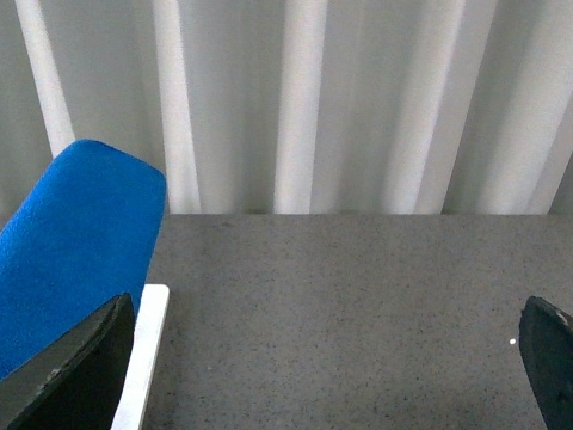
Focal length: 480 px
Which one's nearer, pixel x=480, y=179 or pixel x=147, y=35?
Closer: pixel x=147, y=35
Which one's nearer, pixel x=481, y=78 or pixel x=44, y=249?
Closer: pixel x=44, y=249
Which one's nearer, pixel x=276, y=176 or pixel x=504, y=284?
Closer: pixel x=504, y=284
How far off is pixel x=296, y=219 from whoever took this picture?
Approximately 25.9 in.
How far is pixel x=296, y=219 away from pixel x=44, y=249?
Around 15.5 in.
